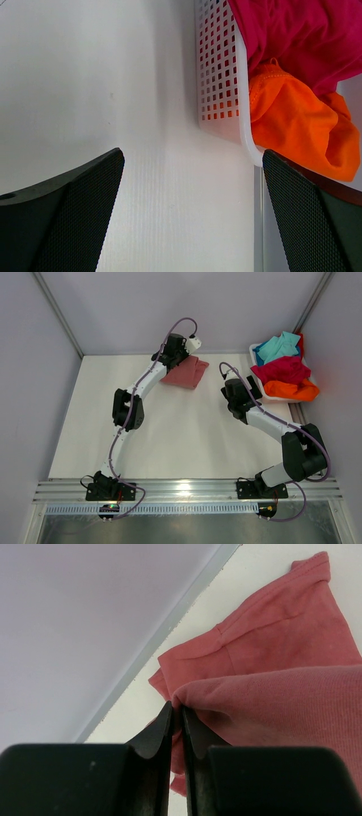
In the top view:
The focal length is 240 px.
Is the tool tip left of the crimson located at (x=299, y=20)? (Y/N)
Answer:
Y
Measured only along the gripper's pointing direction, how far away from the fingertips is the crimson located at (x=299, y=20)? Measure in inches. Just the number.
Answer:
6
